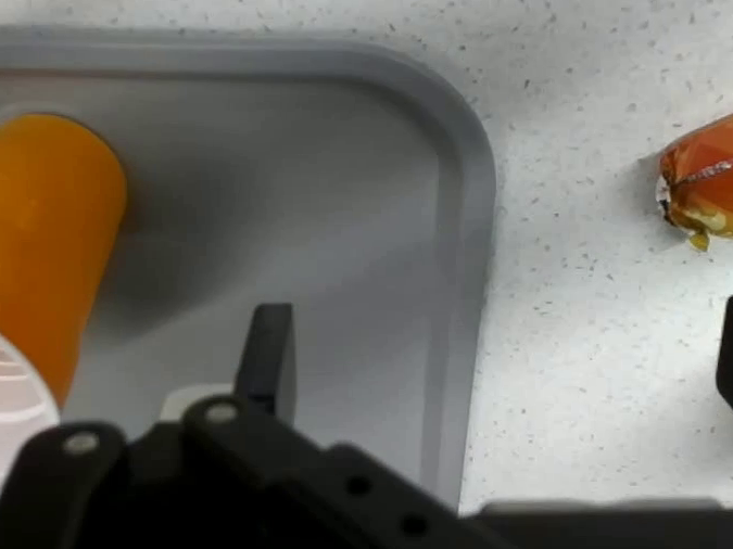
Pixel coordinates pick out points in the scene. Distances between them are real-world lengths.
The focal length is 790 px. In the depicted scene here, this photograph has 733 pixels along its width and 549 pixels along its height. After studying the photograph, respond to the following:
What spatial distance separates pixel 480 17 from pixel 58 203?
154mm

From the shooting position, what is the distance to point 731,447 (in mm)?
395

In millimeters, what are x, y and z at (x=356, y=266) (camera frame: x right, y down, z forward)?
(-4, -4, 334)

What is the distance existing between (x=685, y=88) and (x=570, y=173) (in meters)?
0.05

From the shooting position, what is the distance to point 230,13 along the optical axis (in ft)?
0.88

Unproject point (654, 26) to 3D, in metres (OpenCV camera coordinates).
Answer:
(0.097, -0.084, 0.264)

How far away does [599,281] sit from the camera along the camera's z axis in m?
0.33

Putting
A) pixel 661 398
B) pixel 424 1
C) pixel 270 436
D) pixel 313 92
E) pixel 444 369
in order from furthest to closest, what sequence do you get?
1. pixel 661 398
2. pixel 444 369
3. pixel 313 92
4. pixel 424 1
5. pixel 270 436

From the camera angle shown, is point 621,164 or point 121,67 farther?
point 621,164

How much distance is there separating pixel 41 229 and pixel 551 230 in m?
0.19

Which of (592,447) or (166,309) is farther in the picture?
(592,447)

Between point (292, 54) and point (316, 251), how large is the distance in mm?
94

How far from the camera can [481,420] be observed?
15.48 inches

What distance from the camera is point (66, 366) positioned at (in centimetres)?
23.1

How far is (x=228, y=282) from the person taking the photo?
1.125 feet

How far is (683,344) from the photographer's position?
1.161 feet

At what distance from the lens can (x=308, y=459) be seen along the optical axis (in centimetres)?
9.9

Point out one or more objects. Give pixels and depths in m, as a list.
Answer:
- grey tray (308, 187): 0.310 m
